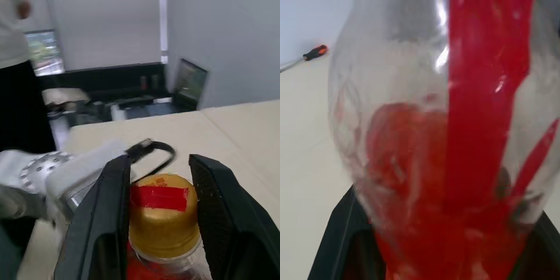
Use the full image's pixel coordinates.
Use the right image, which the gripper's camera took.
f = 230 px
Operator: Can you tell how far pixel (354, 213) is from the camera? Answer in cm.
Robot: It's about 6.5 cm away.
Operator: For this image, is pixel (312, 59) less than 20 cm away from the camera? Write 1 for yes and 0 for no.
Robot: 0
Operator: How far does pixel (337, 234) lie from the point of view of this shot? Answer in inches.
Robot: Depth: 2.4 in.
